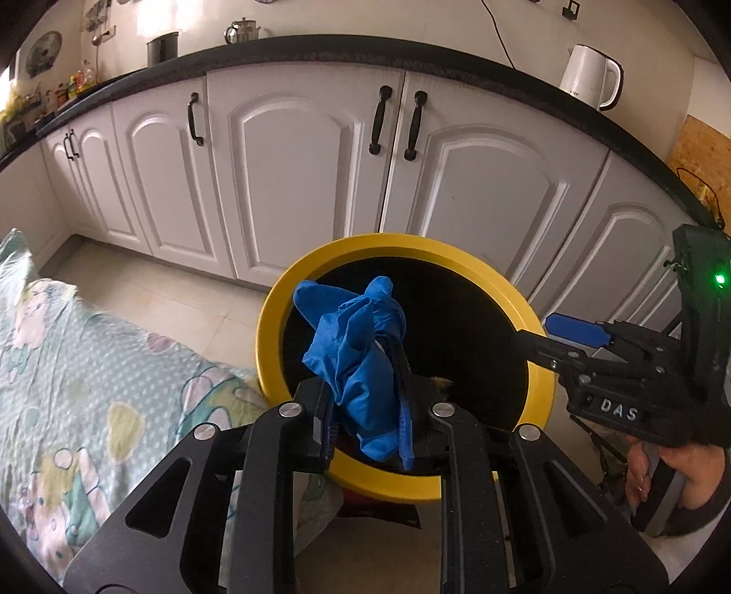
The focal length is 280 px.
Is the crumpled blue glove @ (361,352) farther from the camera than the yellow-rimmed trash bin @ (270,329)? no
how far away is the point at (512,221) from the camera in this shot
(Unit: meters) 0.489 meters
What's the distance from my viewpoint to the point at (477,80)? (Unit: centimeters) 31.7 centimeters
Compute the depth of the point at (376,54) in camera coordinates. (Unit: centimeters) 31.9 centimeters
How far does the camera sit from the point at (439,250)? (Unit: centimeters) 31.9 centimeters
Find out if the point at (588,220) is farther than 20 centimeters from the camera yes
